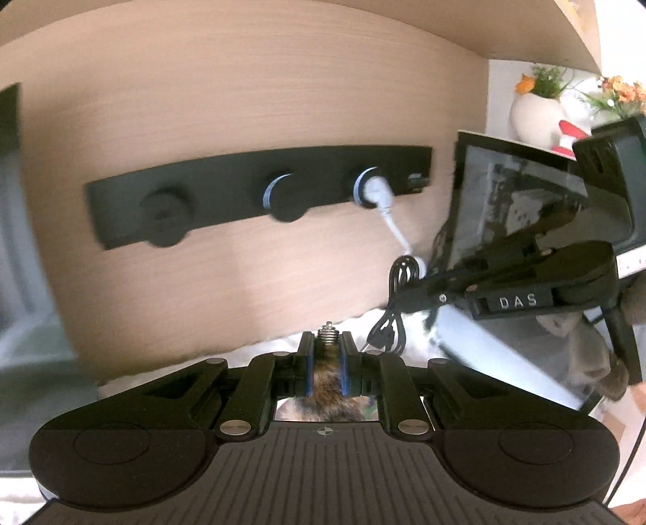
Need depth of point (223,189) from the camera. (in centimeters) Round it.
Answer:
around 33 cm
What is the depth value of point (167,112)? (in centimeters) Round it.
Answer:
around 27 cm
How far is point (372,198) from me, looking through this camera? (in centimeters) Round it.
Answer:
around 41 cm
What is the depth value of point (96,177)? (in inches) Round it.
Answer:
around 10 in
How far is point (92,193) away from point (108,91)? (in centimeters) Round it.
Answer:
around 12 cm
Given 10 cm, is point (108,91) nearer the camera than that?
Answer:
nope
